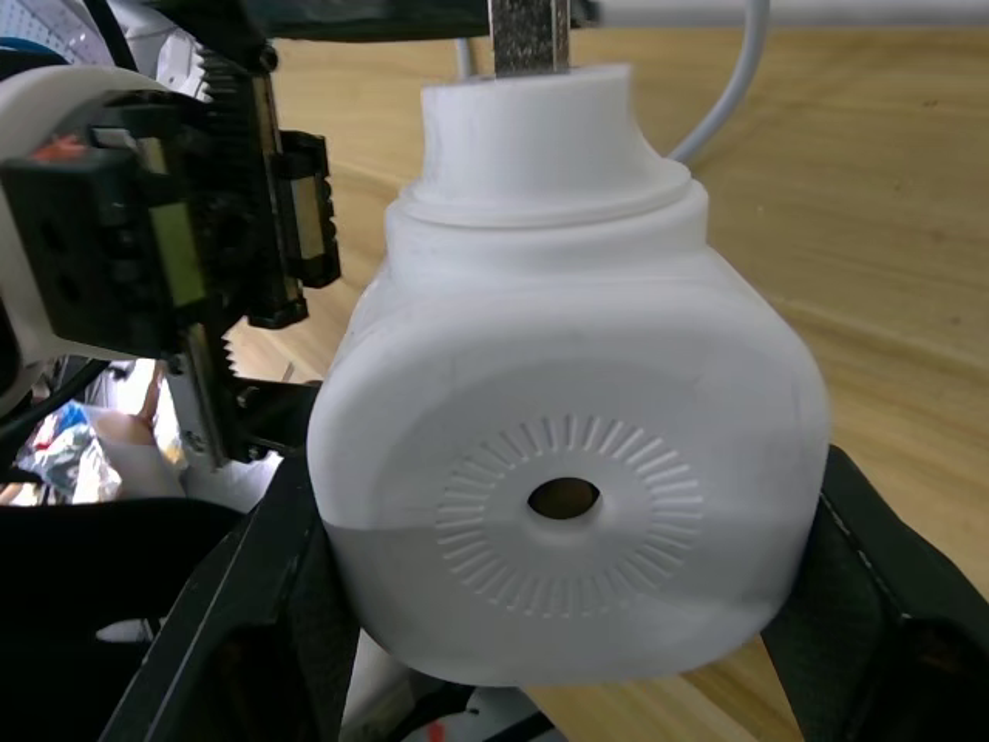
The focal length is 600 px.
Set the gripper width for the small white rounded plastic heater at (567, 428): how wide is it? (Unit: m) 0.053 metres
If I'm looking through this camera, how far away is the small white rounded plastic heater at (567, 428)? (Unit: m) 0.063 metres
